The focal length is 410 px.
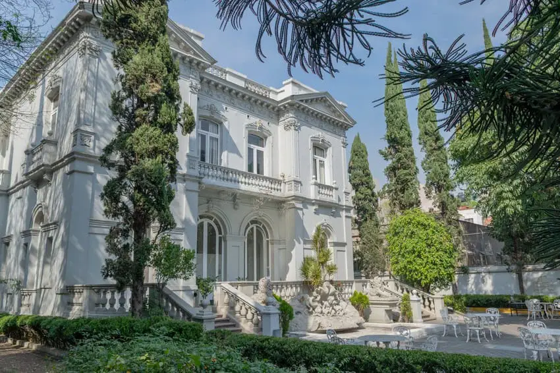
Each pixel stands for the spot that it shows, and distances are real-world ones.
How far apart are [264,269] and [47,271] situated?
9.11m

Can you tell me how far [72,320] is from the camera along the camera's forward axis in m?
9.71

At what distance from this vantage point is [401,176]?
24531mm

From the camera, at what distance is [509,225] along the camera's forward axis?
65.0ft

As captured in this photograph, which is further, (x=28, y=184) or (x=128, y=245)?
(x=28, y=184)

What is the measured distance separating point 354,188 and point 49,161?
18.8 metres

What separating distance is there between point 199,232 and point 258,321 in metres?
6.13

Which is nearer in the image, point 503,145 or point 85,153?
point 503,145

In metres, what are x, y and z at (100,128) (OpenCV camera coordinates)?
(-5.98, -1.94, 13.76)

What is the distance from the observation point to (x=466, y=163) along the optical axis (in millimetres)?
2682

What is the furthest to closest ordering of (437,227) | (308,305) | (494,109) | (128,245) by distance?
(437,227) > (308,305) > (128,245) > (494,109)

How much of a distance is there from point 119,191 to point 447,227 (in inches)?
756

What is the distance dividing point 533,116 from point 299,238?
17679 millimetres

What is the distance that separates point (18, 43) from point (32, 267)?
9.21 metres

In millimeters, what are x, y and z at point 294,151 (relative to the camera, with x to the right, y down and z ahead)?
(698, -1705, 20375)

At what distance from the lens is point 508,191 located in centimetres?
1574

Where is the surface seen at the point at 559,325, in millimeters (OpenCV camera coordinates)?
(11064, 5526, 16391)

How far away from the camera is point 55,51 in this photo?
15.5 meters

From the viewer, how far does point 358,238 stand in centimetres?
2878

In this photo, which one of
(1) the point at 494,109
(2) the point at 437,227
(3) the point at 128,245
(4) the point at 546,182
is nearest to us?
(1) the point at 494,109

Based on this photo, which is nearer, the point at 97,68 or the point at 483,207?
the point at 97,68

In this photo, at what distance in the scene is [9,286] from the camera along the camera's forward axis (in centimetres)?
1627

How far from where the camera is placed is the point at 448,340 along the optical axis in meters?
13.8
